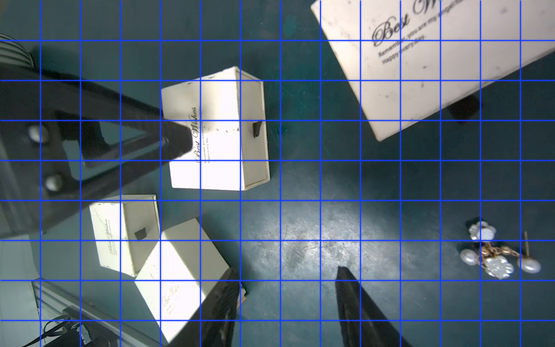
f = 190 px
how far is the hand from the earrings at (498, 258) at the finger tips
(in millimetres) 124
